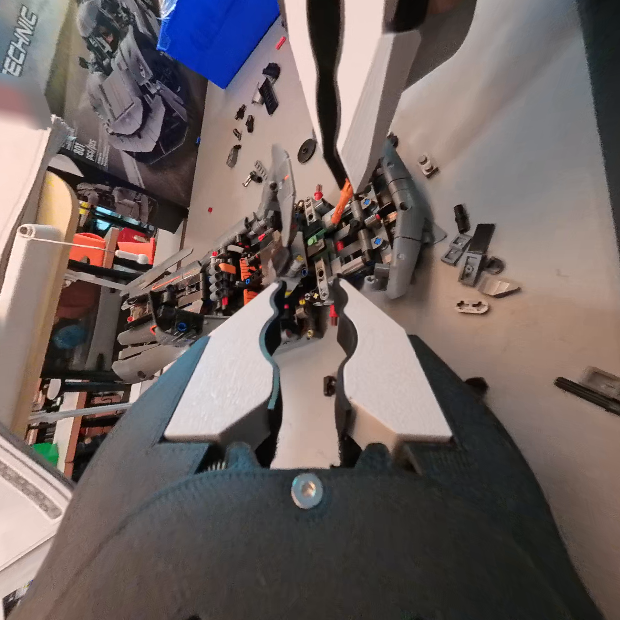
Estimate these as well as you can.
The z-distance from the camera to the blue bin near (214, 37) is 375 millimetres.
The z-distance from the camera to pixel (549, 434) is 110 millimetres.
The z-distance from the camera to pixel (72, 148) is 364 millimetres.
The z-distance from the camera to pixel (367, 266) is 168 millimetres.
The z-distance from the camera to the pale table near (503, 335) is 127 millimetres.
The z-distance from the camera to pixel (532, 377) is 117 millimetres.
